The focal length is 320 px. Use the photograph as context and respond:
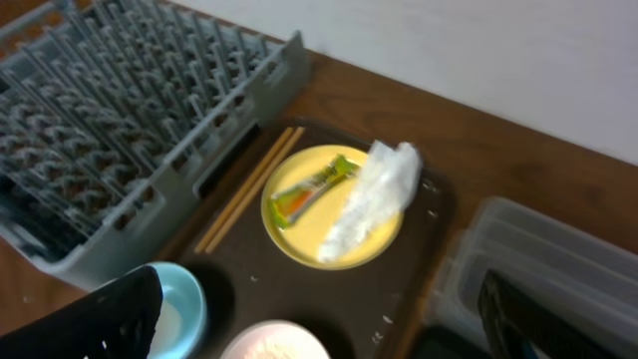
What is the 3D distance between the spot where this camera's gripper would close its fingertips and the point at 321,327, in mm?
310

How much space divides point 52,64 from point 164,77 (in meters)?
0.238

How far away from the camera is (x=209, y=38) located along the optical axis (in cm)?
61.8

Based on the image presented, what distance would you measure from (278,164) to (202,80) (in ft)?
0.756

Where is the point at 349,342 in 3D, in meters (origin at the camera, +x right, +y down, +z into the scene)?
(0.038, 0.185, 0.362)

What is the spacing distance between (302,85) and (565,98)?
0.402 metres

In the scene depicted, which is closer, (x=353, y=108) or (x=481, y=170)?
(x=481, y=170)

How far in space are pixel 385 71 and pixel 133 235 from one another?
477 mm

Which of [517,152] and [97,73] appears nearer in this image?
[517,152]

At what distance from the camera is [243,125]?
1.606 feet

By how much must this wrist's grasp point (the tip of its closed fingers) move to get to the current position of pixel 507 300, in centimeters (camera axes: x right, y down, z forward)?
(4.9, -0.4, -1.3)

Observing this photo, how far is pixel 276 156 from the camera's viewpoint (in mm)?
502

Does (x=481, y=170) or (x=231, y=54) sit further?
(x=231, y=54)

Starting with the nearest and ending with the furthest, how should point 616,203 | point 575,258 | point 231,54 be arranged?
point 575,258 < point 616,203 < point 231,54

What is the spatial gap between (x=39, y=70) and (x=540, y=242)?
0.866m

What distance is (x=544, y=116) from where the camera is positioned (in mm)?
481

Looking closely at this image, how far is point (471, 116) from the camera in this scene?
1.732 ft

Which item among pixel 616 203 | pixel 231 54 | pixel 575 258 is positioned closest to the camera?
pixel 575 258

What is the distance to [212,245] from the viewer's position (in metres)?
0.433

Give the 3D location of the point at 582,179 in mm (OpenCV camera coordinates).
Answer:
(379, 1, 455)

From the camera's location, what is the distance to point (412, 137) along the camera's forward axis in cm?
51.4

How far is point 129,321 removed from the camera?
3.17 inches

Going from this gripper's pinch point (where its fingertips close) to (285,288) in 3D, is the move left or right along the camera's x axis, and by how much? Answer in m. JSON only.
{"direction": "left", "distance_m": 0.037}

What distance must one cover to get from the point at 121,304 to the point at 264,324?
28.6 centimetres

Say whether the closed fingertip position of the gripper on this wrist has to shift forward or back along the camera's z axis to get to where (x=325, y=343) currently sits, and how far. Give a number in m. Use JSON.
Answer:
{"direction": "forward", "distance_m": 0.268}

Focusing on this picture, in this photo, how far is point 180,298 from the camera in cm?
39.1

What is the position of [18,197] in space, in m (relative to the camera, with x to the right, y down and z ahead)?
(-0.442, 0.030, 0.476)
